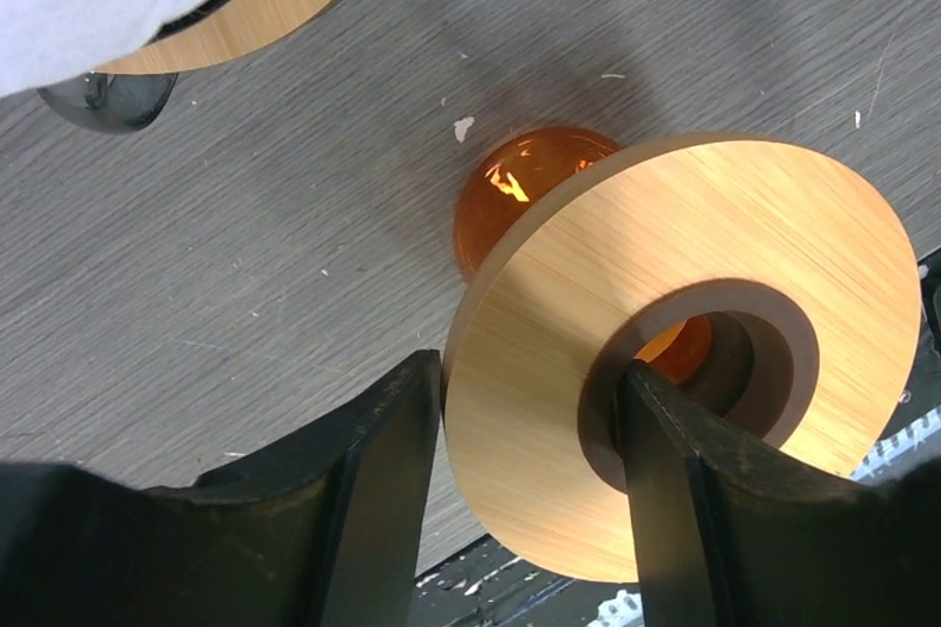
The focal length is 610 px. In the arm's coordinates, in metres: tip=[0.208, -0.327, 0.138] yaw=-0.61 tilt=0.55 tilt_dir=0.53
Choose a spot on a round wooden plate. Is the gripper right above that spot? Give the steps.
Round wooden plate: at (709, 222)
Where the gripper would land: (524, 367)
Error right in the image ≈ 0.034 m
Error up in the image ≈ 0.041 m
Image right, in the arm's axes = (cos(yaw), sin(yaw)) = (cos(-0.61), sin(-0.61)) = (0.820, -0.573)
Image up, in the arm's axes = (-sin(yaw), cos(yaw)) = (0.573, 0.820)
Move = error right × image right + error up × image up = 0.034 × (0.820, -0.573) + 0.041 × (0.573, 0.820) = (0.051, 0.014) m
Goal = tip + move = (0.208, -0.327) + (0.051, 0.014) = (0.259, -0.313) m
Distance to move = √(0.051² + 0.014²) = 0.053 m
Lined up (within 0.02 m)? 0.053 ≥ 0.02, so no
